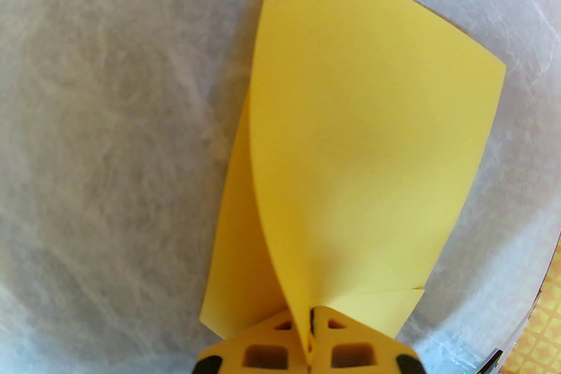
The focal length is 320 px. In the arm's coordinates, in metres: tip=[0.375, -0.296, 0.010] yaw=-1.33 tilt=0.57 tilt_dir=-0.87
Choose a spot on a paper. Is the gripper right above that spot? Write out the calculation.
Paper: at (373, 101)
Going straight down, the gripper lands at: (283, 304)
Gap right in the picture ≈ 0.025 m
Gap up in the picture ≈ 0.062 m
Picture right, in the arm's axes = (cos(yaw), sin(yaw)) = (cos(-1.33), sin(-1.33)) = (0.238, -0.971)
Picture up, in the arm's axes = (-sin(yaw), cos(yaw)) = (0.971, 0.238)
Move = gap right * picture right + gap up * picture up = 0.025 * (0.238, -0.971) + 0.062 * (0.971, 0.238) = (0.066, -0.010) m
Goal = tip + move = (0.375, -0.296) + (0.066, -0.010) = (0.441, -0.306) m
Length of the move = sqrt(0.066^2 + (-0.010)^2) = 0.067 m
Lined up (within 0.02 m)? 0.067 >= 0.02, so no
